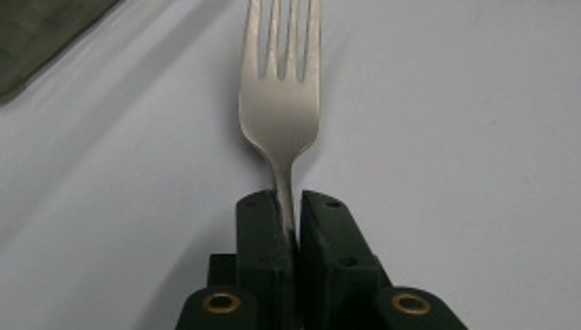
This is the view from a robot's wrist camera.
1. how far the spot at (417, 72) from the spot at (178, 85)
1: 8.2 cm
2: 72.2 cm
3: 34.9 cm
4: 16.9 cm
1: 8.2 cm
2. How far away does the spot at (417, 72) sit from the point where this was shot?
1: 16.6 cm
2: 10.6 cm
1: 16.6 cm
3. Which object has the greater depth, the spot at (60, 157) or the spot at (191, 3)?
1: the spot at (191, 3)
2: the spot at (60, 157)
1: the spot at (191, 3)
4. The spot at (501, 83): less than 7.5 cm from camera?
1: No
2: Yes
1: No
